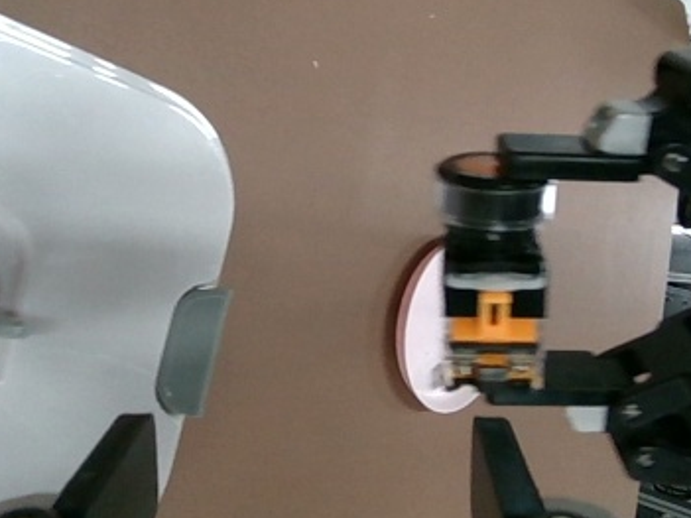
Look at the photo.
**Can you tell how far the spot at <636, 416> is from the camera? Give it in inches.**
approx. 9.9 inches

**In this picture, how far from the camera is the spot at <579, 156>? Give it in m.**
approx. 0.225 meters

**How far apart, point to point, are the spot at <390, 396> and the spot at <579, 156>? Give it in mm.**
approx. 553 millimeters

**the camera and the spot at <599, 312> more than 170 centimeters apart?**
no

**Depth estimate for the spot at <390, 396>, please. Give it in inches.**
approx. 29.6 inches

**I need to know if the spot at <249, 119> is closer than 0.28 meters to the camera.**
no

